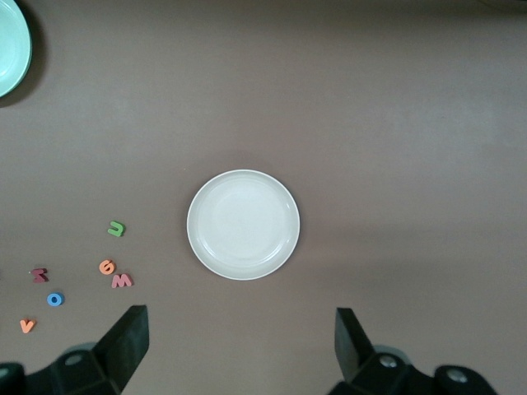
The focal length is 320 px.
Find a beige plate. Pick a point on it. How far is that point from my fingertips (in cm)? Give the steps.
Where the fingertips would meet: at (244, 314), depth: about 16.4 cm
Beige plate: at (242, 224), depth: about 58.1 cm
Forward = object depth - fingertip depth = 58.1 - 16.4 = 41.7 cm
Right of the fingertips: about -3.1 cm
Down from the fingertips: about -1.3 cm
Total distance = sqrt(forward^2 + right^2 + down^2) = sqrt(41.7^2 + (-3.1)^2 + (-1.3)^2) = 41.8 cm
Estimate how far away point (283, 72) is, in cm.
55.5
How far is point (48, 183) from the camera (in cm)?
56.2
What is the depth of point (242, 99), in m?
0.558
